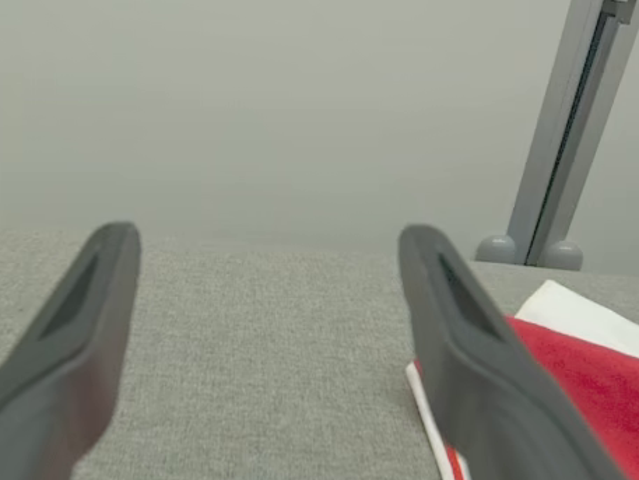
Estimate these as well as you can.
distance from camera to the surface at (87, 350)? 8.2 cm
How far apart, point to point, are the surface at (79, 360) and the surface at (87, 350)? 0.2 cm
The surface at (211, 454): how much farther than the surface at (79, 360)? 17.8 cm
